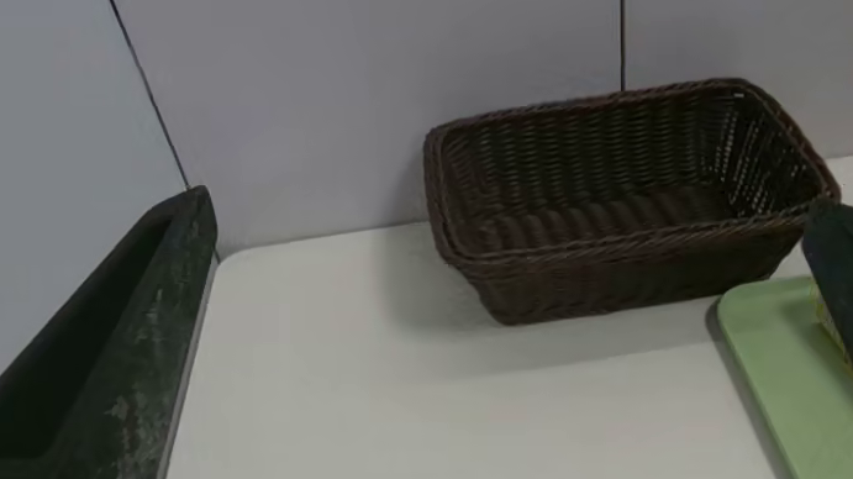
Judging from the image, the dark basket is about 29.3 cm long.
